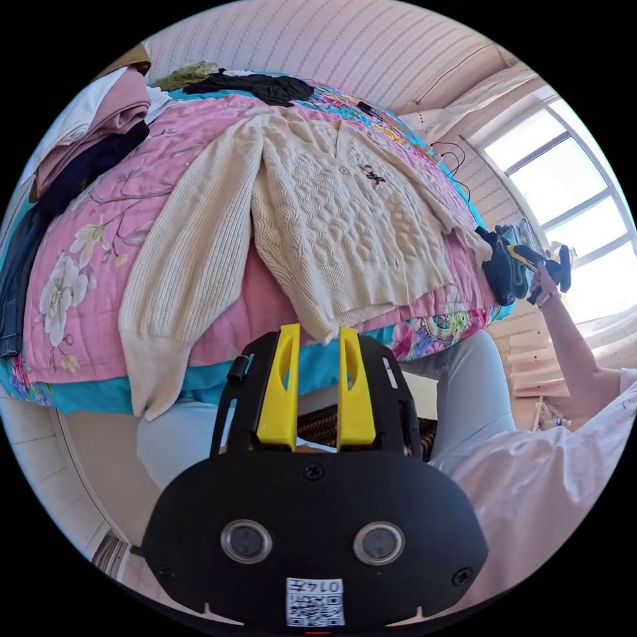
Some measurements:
1. Range to the surface at 446,241, in metres?
~0.446 m.
2. Find the distance between the surface at 344,206 and the camera. (in metres)
~0.299 m.
3. Which is nearer to the camera, would you say: the surface at 473,320 or the surface at 239,383?
The surface at 239,383.
4. the depth at the surface at 476,243, in metres?
~0.481 m.
5. Calculate the distance from the surface at 476,243 to the surface at 344,206. (in metres)
~0.536 m.
6. What distance separates the surface at 437,204 from the surface at 168,416, in metres?
~0.781 m.
